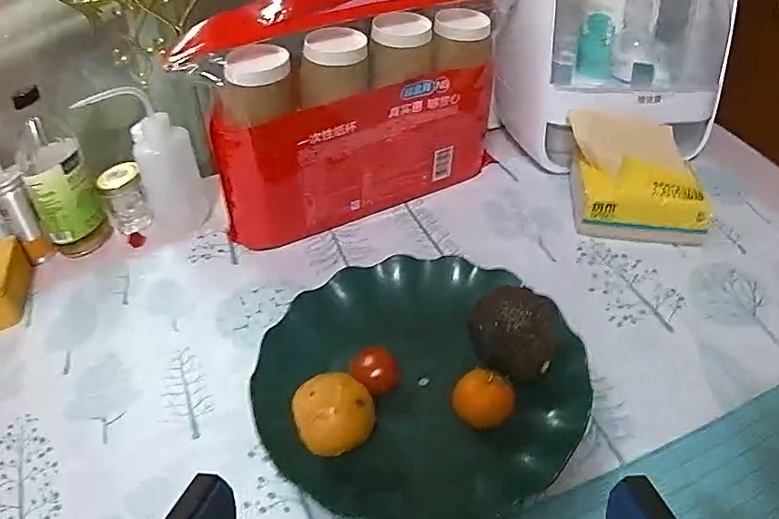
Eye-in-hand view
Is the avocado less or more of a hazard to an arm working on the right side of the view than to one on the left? more
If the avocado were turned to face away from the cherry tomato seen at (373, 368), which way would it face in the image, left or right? right
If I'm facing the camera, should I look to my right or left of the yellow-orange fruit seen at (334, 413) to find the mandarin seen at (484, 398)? left
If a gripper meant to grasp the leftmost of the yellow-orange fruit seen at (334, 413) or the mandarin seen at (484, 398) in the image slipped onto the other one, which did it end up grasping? the mandarin
